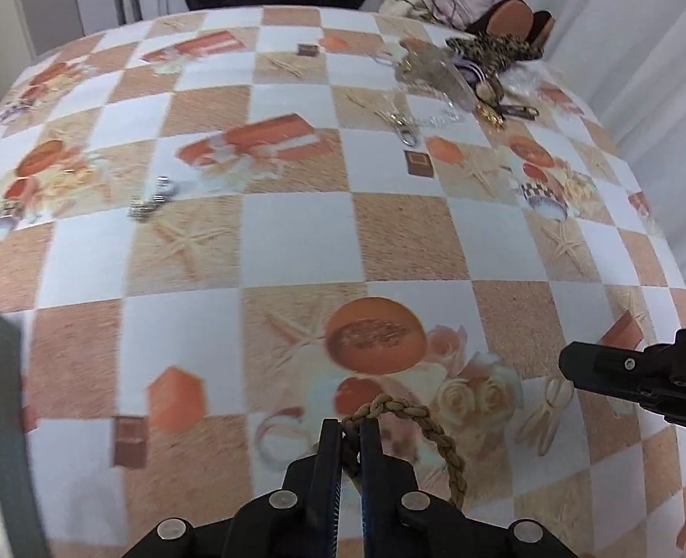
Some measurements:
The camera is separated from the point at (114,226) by 0.188m.
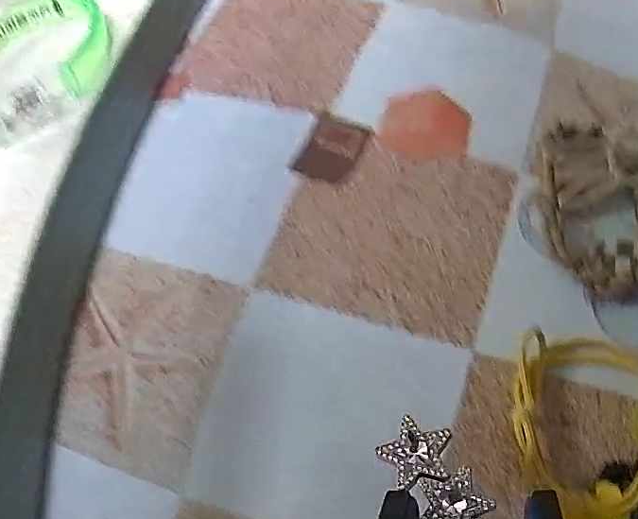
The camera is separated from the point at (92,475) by 0.154m.
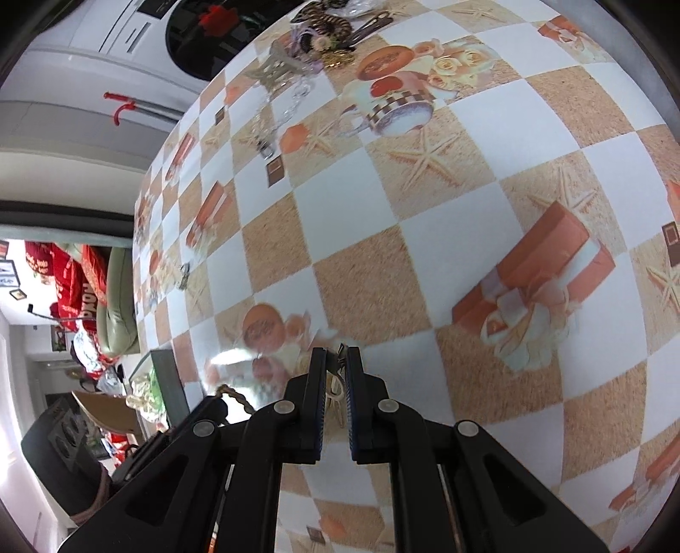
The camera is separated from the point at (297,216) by 0.191m.
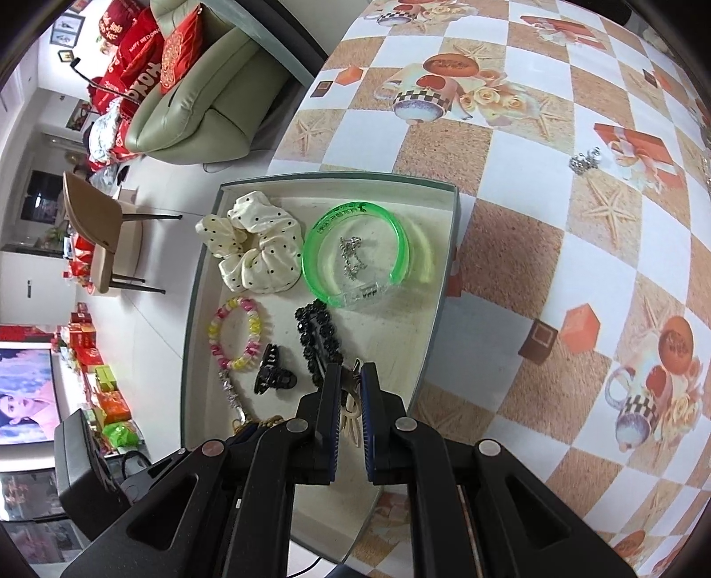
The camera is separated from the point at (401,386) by 0.174m.
